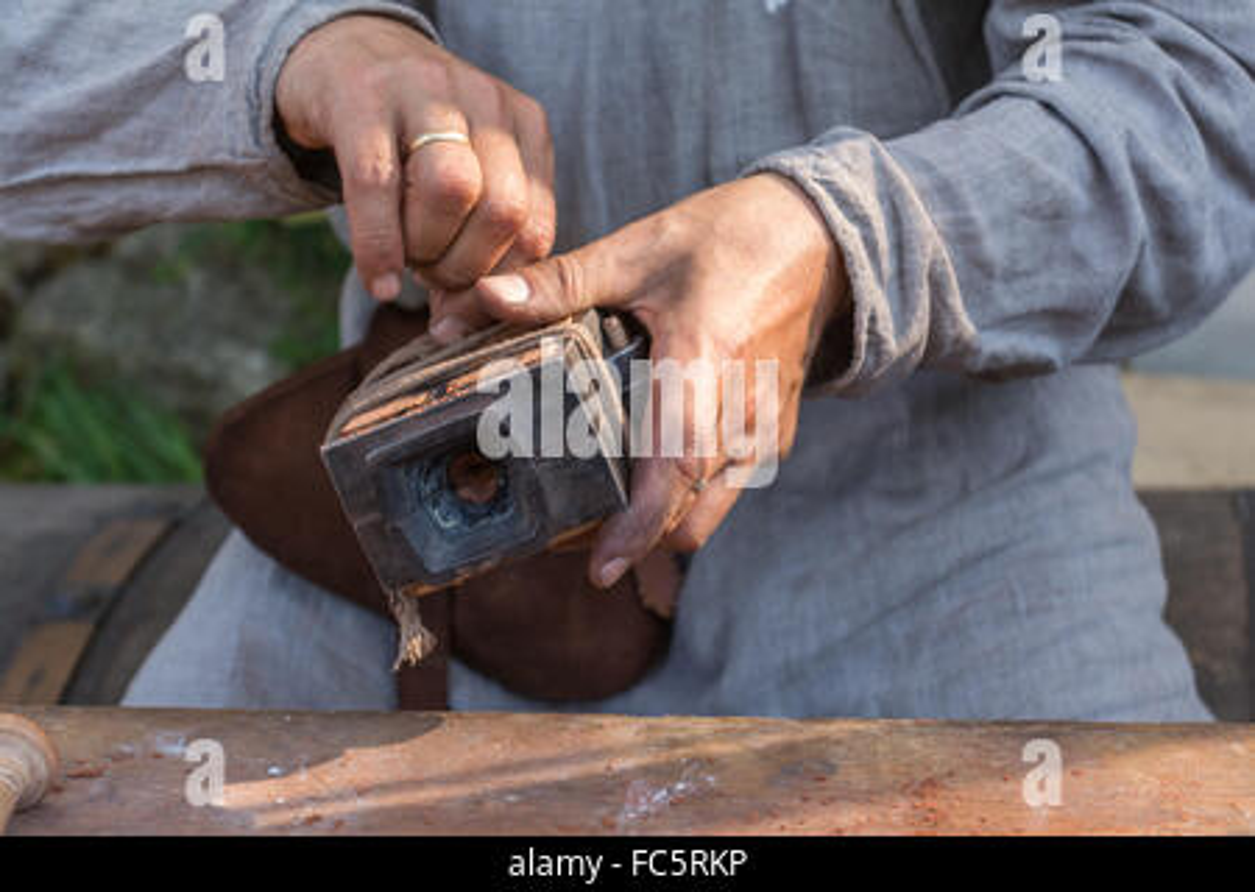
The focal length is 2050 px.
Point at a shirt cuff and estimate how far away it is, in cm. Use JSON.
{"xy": [877, 257], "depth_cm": 93.2}
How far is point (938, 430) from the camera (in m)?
1.124
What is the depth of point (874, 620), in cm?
111.0
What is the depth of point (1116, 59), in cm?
99.8
